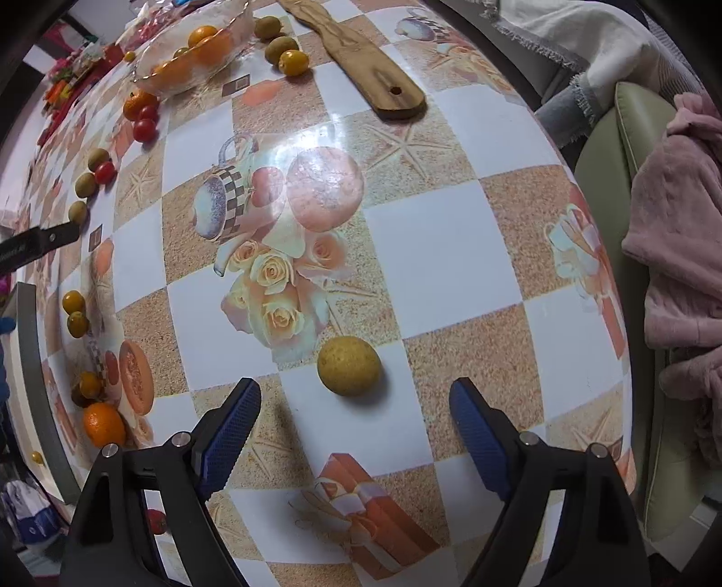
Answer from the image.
Query: What's the camera depth reading for the yellow-green fruit seen at (349, 365)?
A. 0.107 m
B. 0.049 m
Result: A. 0.107 m
Query: What's the camera depth reading for the red cherry tomato seen at (146, 135)?
A. 0.260 m
B. 0.146 m
Result: B. 0.146 m
Query: What's the actual width across the yellow-green fruit seen at (349, 365)?
A. 0.026 m
B. 0.012 m
C. 0.056 m
Result: A. 0.026 m
Query: Estimate how far the red cherry tomato seen at (146, 135) lies from the yellow-green fruit seen at (349, 365) in the physical scene.
A. 0.980 m
B. 1.986 m
C. 0.239 m
D. 0.484 m
Result: C. 0.239 m
